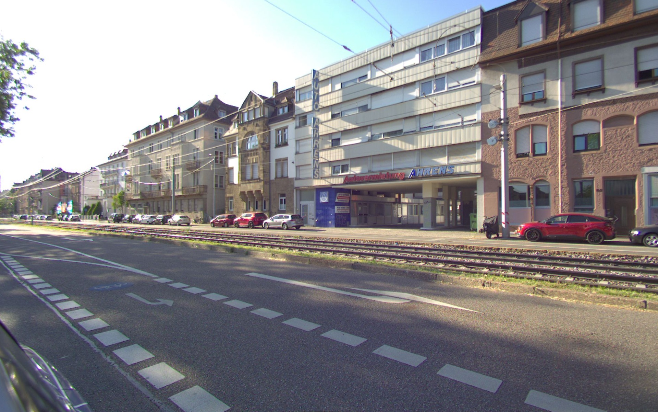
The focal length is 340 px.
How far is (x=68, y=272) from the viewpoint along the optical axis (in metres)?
8.16

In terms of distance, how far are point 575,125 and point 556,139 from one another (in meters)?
1.24

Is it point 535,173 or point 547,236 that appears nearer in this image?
point 547,236

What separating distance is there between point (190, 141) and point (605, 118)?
51088 mm

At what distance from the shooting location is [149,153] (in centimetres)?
6490

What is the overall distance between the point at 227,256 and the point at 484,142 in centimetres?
2097

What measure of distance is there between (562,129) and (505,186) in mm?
5522

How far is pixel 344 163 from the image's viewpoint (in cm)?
3329

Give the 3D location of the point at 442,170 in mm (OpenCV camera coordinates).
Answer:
(9097, -2525, 26182)

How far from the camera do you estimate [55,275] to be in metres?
7.98

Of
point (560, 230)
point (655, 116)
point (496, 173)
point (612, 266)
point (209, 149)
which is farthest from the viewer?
point (209, 149)

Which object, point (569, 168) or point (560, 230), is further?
point (569, 168)

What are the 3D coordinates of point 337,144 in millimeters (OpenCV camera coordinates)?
(1442, -6075, 35268)

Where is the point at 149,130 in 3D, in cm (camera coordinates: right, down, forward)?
(-3485, -1439, 6824)

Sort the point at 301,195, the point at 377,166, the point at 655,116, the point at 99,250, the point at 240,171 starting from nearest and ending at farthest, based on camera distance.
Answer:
the point at 99,250 → the point at 655,116 → the point at 377,166 → the point at 301,195 → the point at 240,171

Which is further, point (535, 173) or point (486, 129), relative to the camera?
point (486, 129)

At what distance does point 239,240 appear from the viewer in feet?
67.3

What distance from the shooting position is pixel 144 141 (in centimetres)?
6597

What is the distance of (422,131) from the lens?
27837 millimetres

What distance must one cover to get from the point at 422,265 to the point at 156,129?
66.6m

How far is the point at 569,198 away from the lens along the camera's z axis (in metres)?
21.1

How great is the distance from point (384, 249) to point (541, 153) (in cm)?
2066

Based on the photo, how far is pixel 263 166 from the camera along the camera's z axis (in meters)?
40.2
